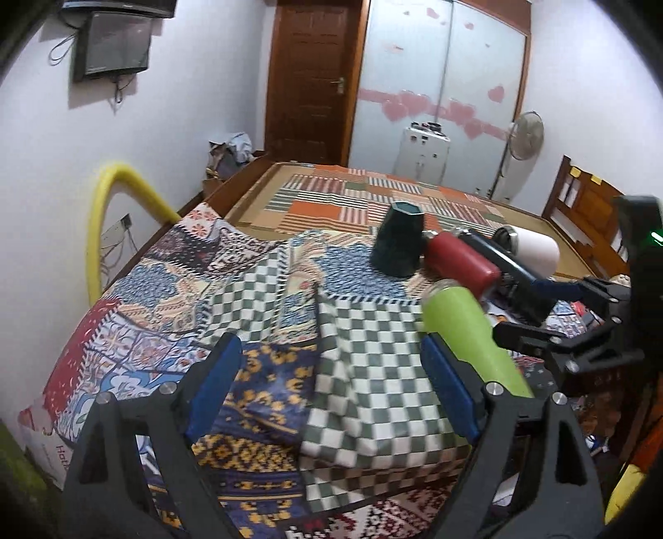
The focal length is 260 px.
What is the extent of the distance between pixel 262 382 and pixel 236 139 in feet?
6.16

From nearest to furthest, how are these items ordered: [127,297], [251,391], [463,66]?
[251,391] < [127,297] < [463,66]

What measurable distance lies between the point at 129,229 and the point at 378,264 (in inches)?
47.32

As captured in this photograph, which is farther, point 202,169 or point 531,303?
point 202,169

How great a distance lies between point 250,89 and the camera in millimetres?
1977

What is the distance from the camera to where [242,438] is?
0.14m

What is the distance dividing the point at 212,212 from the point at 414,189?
39.04 inches

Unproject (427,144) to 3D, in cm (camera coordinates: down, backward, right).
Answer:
(-87.7, -158.3, 68.0)

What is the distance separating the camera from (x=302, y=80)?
211.4cm

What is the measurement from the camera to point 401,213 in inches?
12.01

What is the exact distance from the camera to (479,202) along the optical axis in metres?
1.26

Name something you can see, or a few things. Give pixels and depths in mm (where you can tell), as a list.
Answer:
- yellow tube [100, 206]
- striped quilt [373, 194]: 1069 mm

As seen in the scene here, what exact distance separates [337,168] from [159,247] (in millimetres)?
1092

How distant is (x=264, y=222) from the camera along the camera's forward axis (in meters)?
0.78

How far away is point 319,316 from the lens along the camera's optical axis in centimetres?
24.3

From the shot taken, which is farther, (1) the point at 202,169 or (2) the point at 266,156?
(1) the point at 202,169

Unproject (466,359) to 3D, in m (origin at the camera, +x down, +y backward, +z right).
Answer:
(0.078, -0.184, 0.114)

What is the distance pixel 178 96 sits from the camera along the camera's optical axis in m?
1.01
